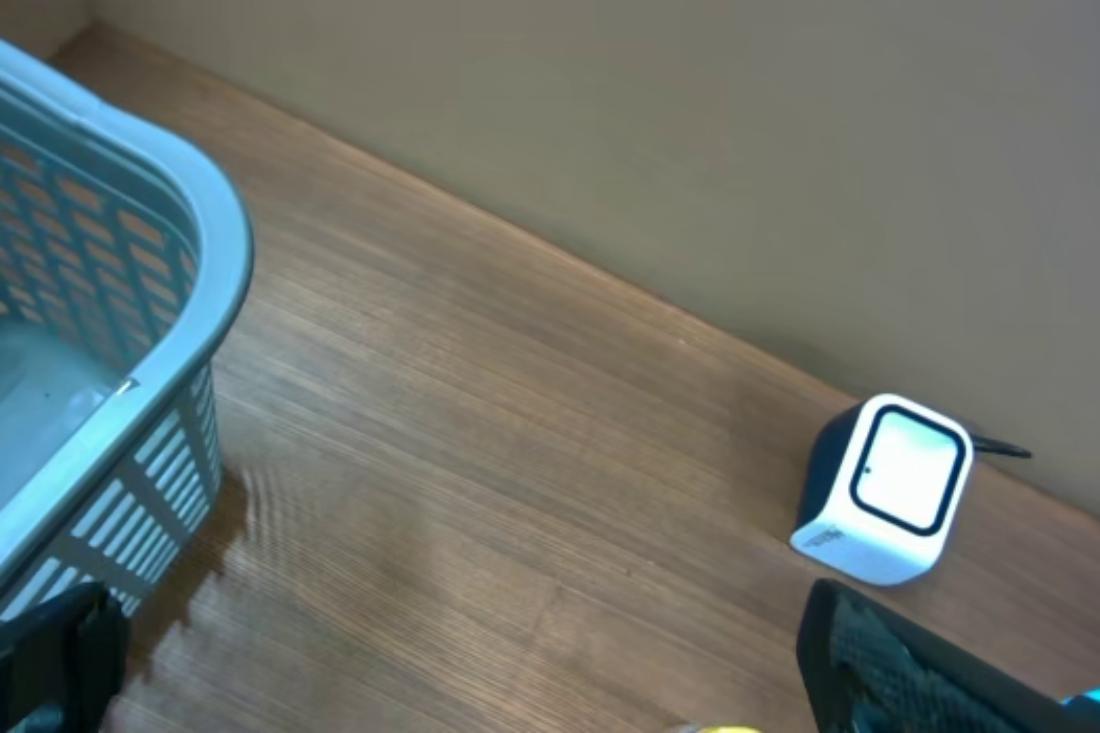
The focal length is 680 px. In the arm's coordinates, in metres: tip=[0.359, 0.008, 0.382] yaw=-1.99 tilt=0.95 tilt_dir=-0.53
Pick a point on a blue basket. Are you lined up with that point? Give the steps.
Blue basket: pixel (191, 233)
Where the gripper would land if it went straight down: (363, 707)
Offset right in the picture ≈ -0.089 m
Offset up in the picture ≈ 0.164 m
Picture right, in the arm's axes = (cos(yaw), sin(yaw)) = (cos(-1.99), sin(-1.99)) = (-0.407, -0.913)
Picture up, in the arm's axes = (-sin(yaw), cos(yaw)) = (0.913, -0.407)
Move = offset right × picture right + offset up × picture up = -0.089 × (-0.407, -0.913) + 0.164 × (0.913, -0.407) = (0.186, 0.015) m
New position = tip + move = (0.359, 0.008) + (0.186, 0.015) = (0.545, 0.023) m
Distance to move = √(0.186² + 0.015²) = 0.187 m
Lined up (within 0.02 m)? 0.187 ≥ 0.02, so no
